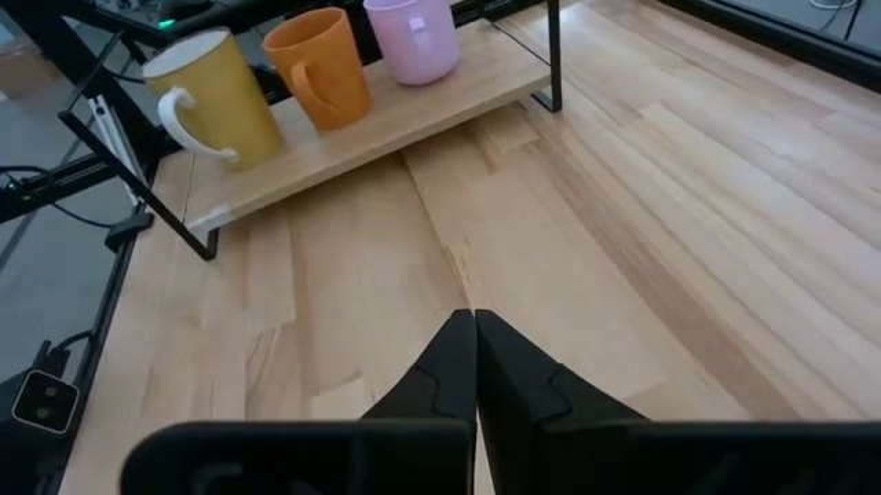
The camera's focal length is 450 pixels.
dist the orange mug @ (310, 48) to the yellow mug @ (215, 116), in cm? 11.3 centimeters
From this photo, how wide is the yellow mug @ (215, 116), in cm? 9.8 centimeters
